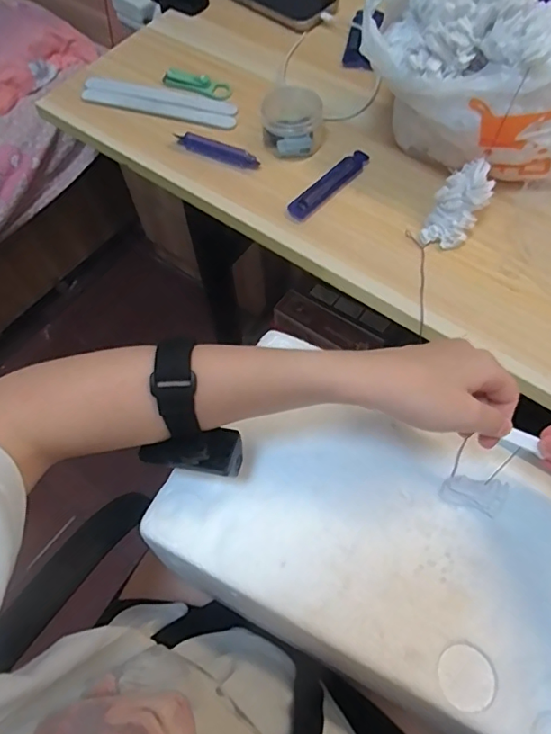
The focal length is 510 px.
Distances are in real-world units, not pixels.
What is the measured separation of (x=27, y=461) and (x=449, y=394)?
10.09 inches

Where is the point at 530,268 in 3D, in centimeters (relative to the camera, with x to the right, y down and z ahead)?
(21.7, -8.4, 43.2)

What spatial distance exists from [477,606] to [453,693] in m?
0.060

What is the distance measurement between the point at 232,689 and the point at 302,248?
1.192 feet

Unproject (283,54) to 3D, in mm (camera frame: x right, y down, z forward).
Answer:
(9, -355, 578)

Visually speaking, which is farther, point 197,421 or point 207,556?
point 207,556

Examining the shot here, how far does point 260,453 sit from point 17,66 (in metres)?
0.981

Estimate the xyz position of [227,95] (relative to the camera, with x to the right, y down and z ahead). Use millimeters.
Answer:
(-52, -295, 553)

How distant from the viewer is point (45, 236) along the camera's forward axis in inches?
42.91

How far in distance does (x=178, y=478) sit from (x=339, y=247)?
0.243 m

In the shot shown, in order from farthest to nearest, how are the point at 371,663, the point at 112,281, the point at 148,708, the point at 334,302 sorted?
the point at 112,281, the point at 334,302, the point at 371,663, the point at 148,708

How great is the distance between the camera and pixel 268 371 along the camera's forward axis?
0.309 m

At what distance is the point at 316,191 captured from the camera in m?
0.472

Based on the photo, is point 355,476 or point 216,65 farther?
point 216,65

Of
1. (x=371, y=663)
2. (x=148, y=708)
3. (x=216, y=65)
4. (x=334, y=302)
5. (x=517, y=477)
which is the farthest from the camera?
(x=334, y=302)

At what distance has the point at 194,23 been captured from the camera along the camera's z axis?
611mm

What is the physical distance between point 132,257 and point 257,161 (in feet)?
3.086

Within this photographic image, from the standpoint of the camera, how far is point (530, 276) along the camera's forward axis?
430 millimetres

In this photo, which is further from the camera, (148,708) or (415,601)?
(415,601)

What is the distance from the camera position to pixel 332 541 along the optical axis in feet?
1.283

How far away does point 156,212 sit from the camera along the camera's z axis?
117.5 centimetres

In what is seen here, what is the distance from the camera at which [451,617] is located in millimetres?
365

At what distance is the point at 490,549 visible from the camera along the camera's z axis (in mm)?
391
